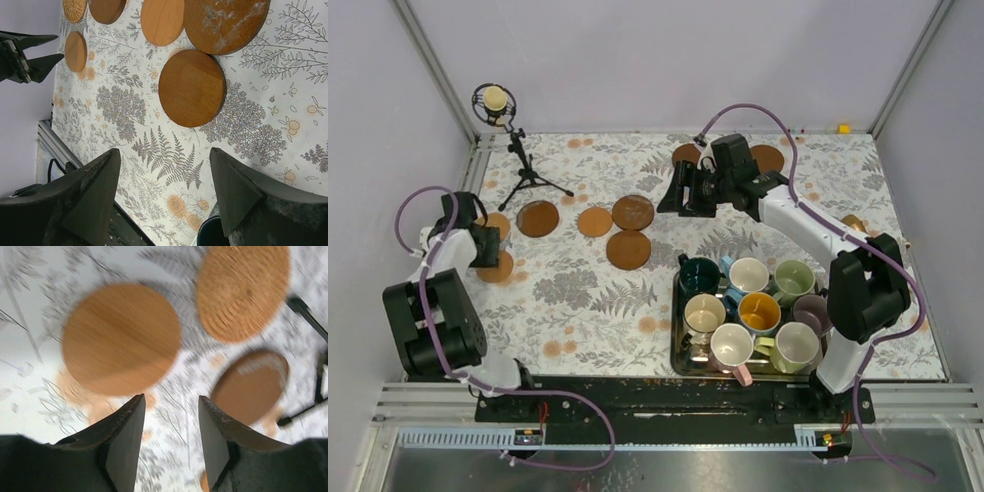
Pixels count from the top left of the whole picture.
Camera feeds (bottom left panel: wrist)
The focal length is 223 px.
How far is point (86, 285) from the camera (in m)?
0.143
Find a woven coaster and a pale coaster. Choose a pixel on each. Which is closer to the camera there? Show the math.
Woven coaster: pixel (243, 292), depth ≈ 18.9 cm
Pale coaster: pixel (121, 339), depth ≈ 16.2 cm
Depths: 16.2 < 18.9
Closer to the camera: pale coaster
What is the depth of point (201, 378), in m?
0.225
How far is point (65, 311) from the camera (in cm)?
14.5
